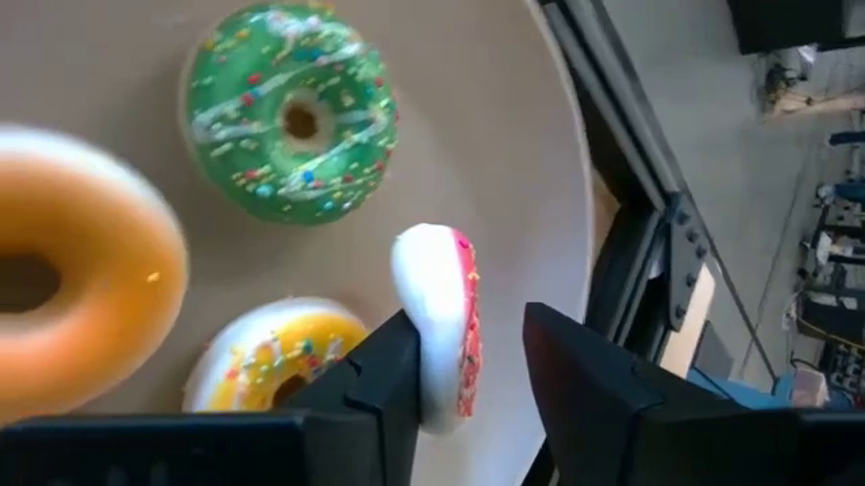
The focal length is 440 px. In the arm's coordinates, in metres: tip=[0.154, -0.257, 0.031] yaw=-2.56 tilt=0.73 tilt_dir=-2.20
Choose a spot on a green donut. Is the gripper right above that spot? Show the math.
Green donut: pixel (289, 115)
Where the gripper would land: (387, 290)
Gap right in the picture ≈ -0.034 m
Gap up in the picture ≈ 0.051 m
Picture right, in the arm's axes = (cos(yaw), sin(yaw)) = (cos(-2.56), sin(-2.56)) = (-0.836, -0.549)
Picture up, in the arm's axes = (-sin(yaw), cos(yaw)) = (0.549, -0.836)
Move = gap right × picture right + gap up × picture up = -0.034 × (-0.836, -0.549) + 0.051 × (0.549, -0.836) = (0.056, -0.024) m
New position = tip + move = (0.154, -0.257) + (0.056, -0.024) = (0.210, -0.281) m
Distance to move = √(0.056² + (-0.024)²) = 0.061 m
Lined up (within 0.02 m)? 0.061 ≥ 0.02, so no
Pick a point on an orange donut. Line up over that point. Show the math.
Orange donut: pixel (88, 218)
Where the gripper would land: (387, 290)
Gap right in the picture ≈ -0.074 m
Gap up in the picture ≈ 0.027 m
Picture right, in the arm's axes = (cos(yaw), sin(yaw)) = (cos(-2.56), sin(-2.56)) = (-0.836, -0.549)
Picture up, in the arm's axes = (-sin(yaw), cos(yaw)) = (0.549, -0.836)
Move = gap right × picture right + gap up × picture up = -0.074 × (-0.836, -0.549) + 0.027 × (0.549, -0.836) = (0.077, 0.018) m
New position = tip + move = (0.154, -0.257) + (0.077, 0.018) = (0.231, -0.239) m
Distance to move = √(0.077² + 0.018²) = 0.079 m
Lined up before moving (within 0.02 m)? 0.079 ≥ 0.02, so no
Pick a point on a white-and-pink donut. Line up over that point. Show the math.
White-and-pink donut: pixel (434, 269)
Where the gripper would land: (387, 290)
Gap right in the picture ≈ -0.021 m, after correcting for the viewing angle (in raw pixels, the point is right of the landing spot)
Gap up in the picture ≈ 0.016 m
Picture right, in the arm's axes = (cos(yaw), sin(yaw)) = (cos(-2.56), sin(-2.56)) = (-0.836, -0.549)
Picture up, in the arm's axes = (-sin(yaw), cos(yaw)) = (0.549, -0.836)
Move = gap right × picture right + gap up × picture up = -0.021 × (-0.836, -0.549) + 0.016 × (0.549, -0.836) = (0.026, -0.002) m
New position = tip + move = (0.154, -0.257) + (0.026, -0.002) = (0.180, -0.259) m
Distance to move = √(0.026² + (-0.002)²) = 0.026 m
Lined up before moving (within 0.02 m)? 0.026 ≥ 0.02, so no
